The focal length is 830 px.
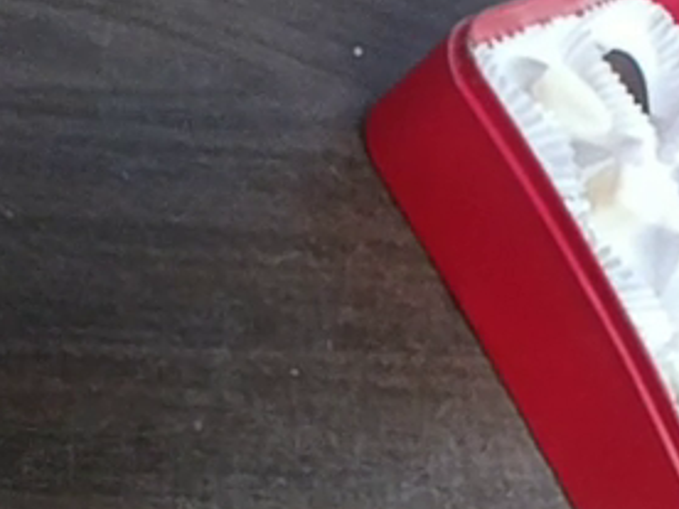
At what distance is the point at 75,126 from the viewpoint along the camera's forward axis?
23.5cm

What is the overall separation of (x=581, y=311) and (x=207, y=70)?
0.14 metres

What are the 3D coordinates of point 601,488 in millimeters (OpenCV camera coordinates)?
(87, 76, 258)

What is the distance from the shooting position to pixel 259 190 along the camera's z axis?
0.844ft

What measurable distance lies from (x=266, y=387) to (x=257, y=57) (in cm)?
11.2

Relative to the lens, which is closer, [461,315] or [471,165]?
[471,165]

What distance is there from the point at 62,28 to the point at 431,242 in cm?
13.8

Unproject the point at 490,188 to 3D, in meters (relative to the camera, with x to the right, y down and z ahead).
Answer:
(0.045, -0.020, 0.246)

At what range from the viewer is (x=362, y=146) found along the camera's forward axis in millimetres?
282

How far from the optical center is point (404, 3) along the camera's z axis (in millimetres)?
318

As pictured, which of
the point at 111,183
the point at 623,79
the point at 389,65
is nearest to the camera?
the point at 111,183

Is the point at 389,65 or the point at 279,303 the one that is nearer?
the point at 279,303

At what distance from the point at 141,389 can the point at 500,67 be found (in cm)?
17.2

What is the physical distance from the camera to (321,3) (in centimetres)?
29.7

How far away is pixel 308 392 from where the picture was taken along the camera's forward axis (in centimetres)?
24.1

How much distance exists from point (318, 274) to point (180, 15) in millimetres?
98

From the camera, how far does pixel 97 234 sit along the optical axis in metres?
0.23

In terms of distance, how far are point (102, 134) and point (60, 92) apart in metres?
0.02

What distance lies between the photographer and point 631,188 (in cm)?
30.8

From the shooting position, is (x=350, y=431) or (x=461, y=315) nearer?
(x=350, y=431)

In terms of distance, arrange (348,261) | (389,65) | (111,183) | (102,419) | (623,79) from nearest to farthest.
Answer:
(102,419) < (111,183) < (348,261) < (389,65) < (623,79)

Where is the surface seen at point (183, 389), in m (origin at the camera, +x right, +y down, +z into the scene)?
(-0.043, 0.037, 0.223)

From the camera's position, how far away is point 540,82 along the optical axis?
0.30m
